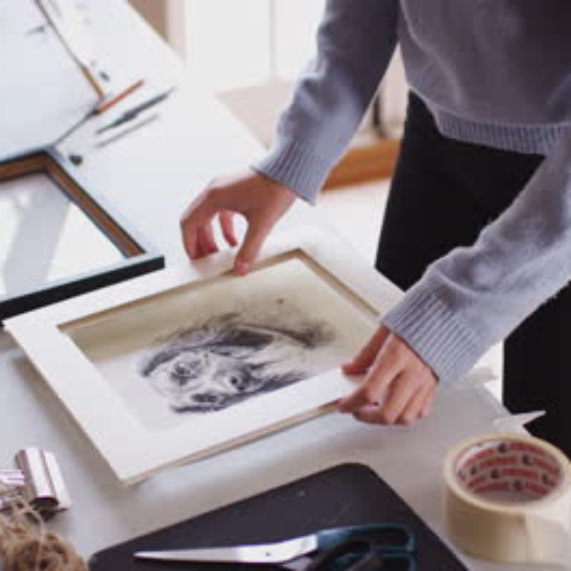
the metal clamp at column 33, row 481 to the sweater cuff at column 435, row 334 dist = 0.38 m
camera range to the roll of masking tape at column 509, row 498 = 1.50 m
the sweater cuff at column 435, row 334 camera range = 1.56 m
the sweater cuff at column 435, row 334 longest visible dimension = 0.09 m
